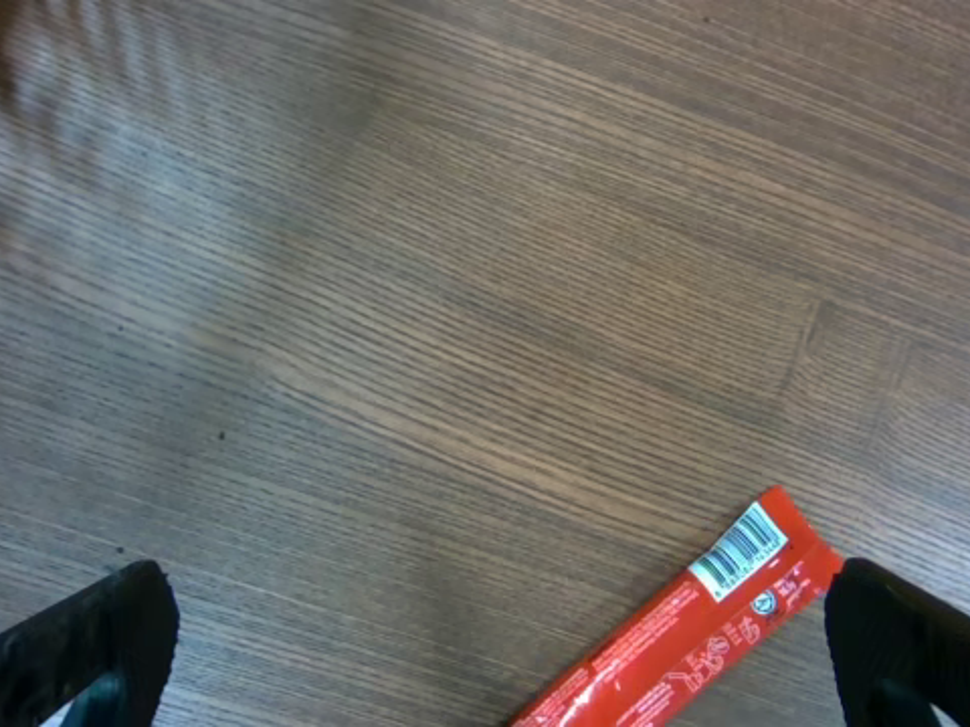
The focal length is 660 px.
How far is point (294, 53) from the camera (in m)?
0.212
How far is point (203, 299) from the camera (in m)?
0.204
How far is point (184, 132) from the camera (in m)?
0.207
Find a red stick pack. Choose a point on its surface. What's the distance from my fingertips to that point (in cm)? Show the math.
Where the fingertips would meet: at (500, 597), depth ≈ 9.5 cm
Red stick pack: at (770, 566), depth ≈ 21.1 cm
Ahead = object depth − fingertip depth = 21.1 − 9.5 = 11.6 cm
Right of the fingertips ≈ 8.6 cm
Down from the fingertips ≈ 3.1 cm
Straight-line distance = √(ahead² + right² + down²) = √(11.6² + 8.6² + 3.1²) = 14.8 cm
